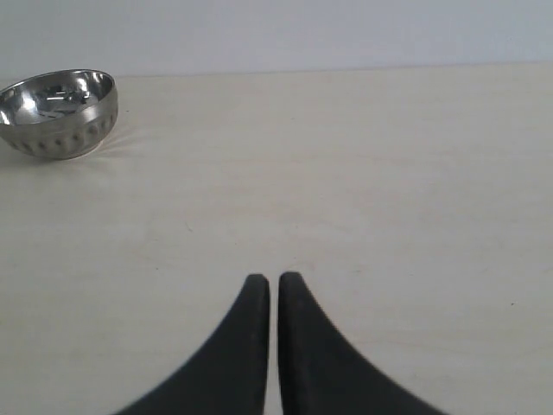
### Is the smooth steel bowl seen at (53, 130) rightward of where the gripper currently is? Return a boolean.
False

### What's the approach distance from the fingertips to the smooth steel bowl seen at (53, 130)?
32.1cm

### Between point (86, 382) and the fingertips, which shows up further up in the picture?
The fingertips

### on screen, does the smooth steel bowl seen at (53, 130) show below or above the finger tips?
Above

